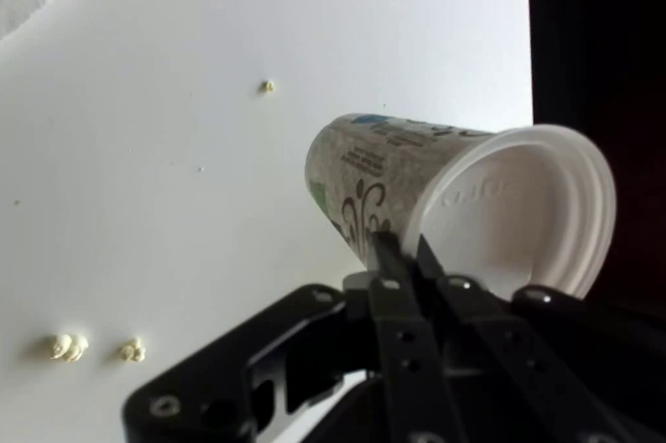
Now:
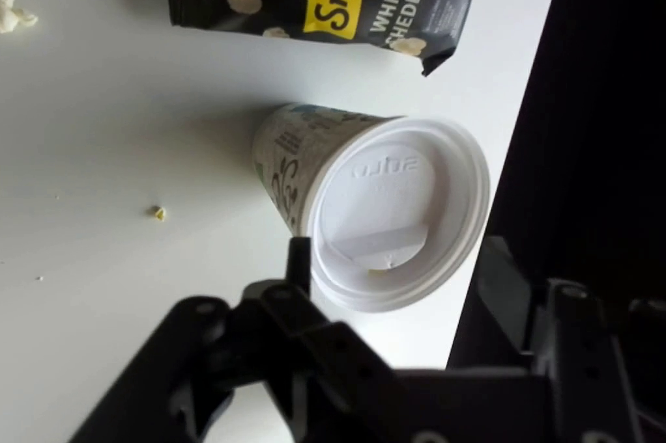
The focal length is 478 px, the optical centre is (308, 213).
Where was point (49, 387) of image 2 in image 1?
[234, 263]
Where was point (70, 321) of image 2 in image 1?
[232, 202]
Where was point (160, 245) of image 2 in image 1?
[276, 118]
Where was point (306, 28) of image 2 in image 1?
out of view
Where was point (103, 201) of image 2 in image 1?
[225, 92]
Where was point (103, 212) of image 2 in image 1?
[228, 101]
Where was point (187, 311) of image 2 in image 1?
on the gripper
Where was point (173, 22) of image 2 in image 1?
out of view
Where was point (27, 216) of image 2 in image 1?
[176, 120]
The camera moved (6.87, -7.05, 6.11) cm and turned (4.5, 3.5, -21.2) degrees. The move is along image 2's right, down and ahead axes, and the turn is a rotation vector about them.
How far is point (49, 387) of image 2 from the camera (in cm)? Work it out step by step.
Same point in image 1: (234, 263)
Lens distortion: small
Corrected for the turn = (234, 263) rotated by (-4.5, -3.5, 21.2) degrees = (183, 265)
Shift in x = 183 - 49 = 134 px
Pixels from centre = 183 - 308 = -125 px
Depth = (focal length * move right - pixels from centre * move ahead) / shift = (478 * 6.87 - (-125) * 6.11) / 134 = (3283.86 - (-763.75)) / 134 = 4047.61 / 134 = 30.2 cm
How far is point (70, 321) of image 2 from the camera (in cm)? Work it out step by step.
Same point in image 1: (232, 202)
Lens distortion: small
Corrected for the turn = (232, 202) rotated by (-4.5, -3.5, 21.2) degrees = (205, 206)
Shift in x = 205 - 70 = 135 px
Pixels from centre = 205 - 308 = -103 px
Depth = (focal length * move right - pixels from centre * move ahead) / shift = (478 * 6.87 - (-103) * 6.11) / 135 = (3283.86 - (-629.33)) / 135 = 3913.19 / 135 = 29.0 cm
